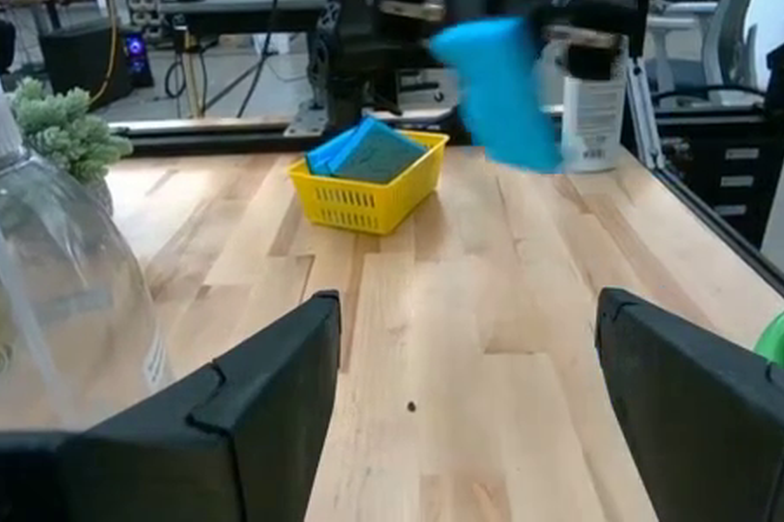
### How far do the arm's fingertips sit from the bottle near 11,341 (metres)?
It measures 0.144 metres.

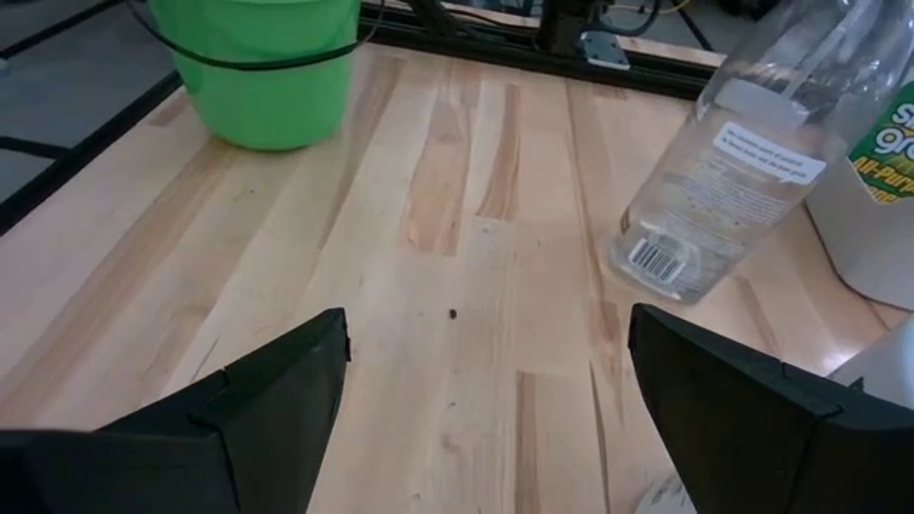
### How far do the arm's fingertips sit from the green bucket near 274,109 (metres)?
It measures 0.292 metres.

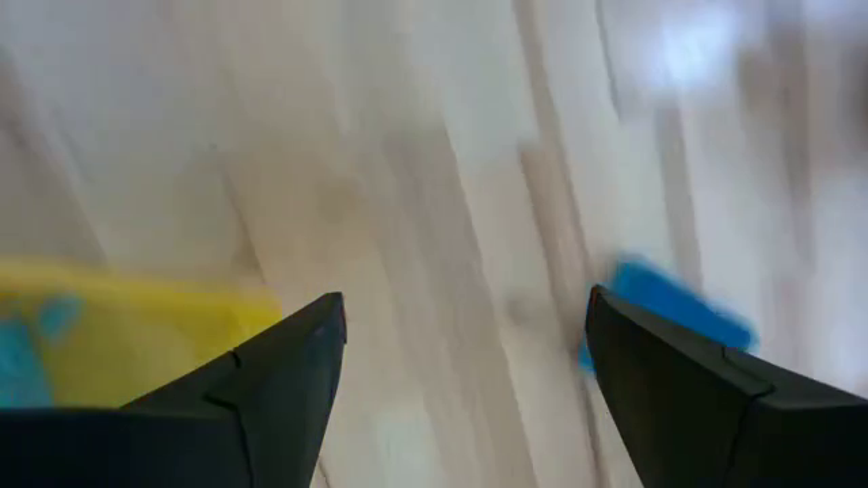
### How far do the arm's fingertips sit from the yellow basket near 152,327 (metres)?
It measures 0.125 metres.

